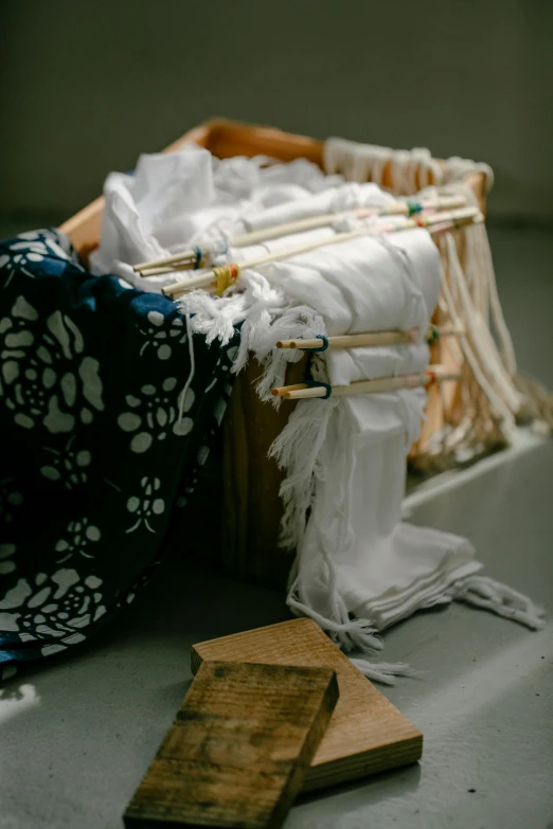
1. check: width of the bamboo skewer at <299, 228> < 0.02 metres?
yep
2. How far apart are the fringed white scarf at <359, 429> and the bamboo skewer at <299, 228> in real space, point to point, in m? Answer in a sentence.
The direct distance between the fringed white scarf at <359, 429> and the bamboo skewer at <299, 228> works out to 0.208 metres.
3. How wide is the wooden basket from the gripper's point of view, in m? Answer in a sentence.
Width-wise, the wooden basket comes in at 0.309 metres.
